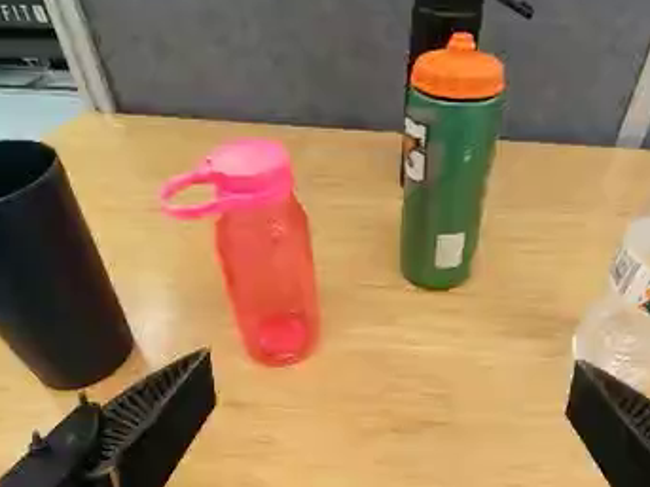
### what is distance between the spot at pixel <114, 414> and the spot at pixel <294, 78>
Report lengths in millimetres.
656 millimetres

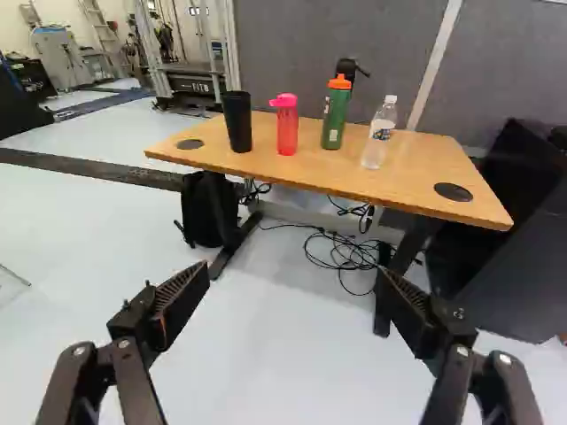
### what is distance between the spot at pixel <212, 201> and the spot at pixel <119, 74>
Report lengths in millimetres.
6748 millimetres

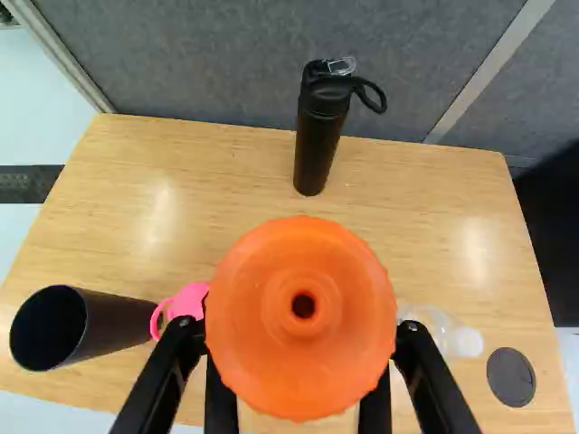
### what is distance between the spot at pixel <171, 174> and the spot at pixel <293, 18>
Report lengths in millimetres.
386 millimetres

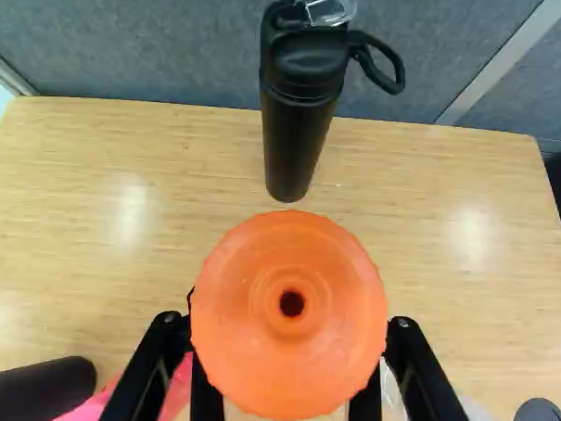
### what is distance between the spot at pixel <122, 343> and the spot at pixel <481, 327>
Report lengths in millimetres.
515 millimetres

